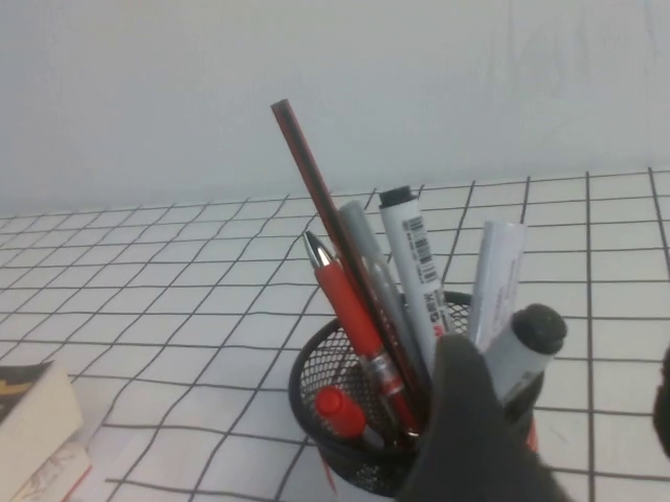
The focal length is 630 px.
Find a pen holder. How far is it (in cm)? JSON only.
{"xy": [361, 475], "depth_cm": 21.0}
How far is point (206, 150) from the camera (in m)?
0.69
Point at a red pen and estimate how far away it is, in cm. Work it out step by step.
Location: (359, 328)
Endpoints: (308, 231), (413, 432)
Size in the image = √((413 − 308)² + (432 − 231)²) = 227 px
Actual size ≈ 9.0 cm
Depth = focal length × actual size / size in the image = 630 × 9.0 / 227 = 25.0 cm
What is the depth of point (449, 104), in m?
0.57
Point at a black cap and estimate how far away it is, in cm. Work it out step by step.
Location: (399, 196)
Endpoints: (381, 200), (411, 192)
Size in the image = √((411 − 381)² + (200 − 192)²) = 31 px
Actual size ≈ 1.2 cm
Depth = focal length × actual size / size in the image = 630 × 1.2 / 31 = 24.4 cm
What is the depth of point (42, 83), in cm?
72.1
